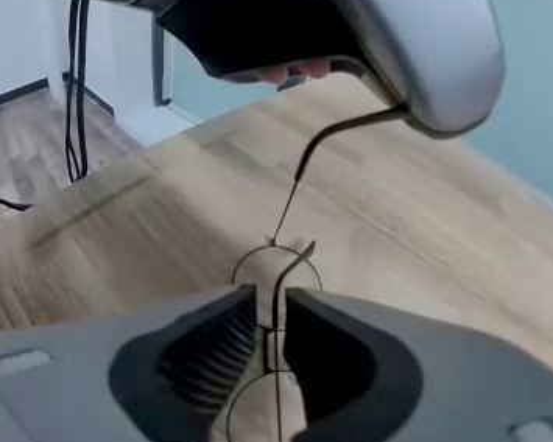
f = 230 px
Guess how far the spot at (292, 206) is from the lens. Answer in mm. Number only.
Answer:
204
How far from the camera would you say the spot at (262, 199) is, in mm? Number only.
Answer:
201
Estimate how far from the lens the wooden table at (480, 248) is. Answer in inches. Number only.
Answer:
8.9
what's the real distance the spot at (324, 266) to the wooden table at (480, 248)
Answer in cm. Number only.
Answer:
20.0
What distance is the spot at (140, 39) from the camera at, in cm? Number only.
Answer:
102.9
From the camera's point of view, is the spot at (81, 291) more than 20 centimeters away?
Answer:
no
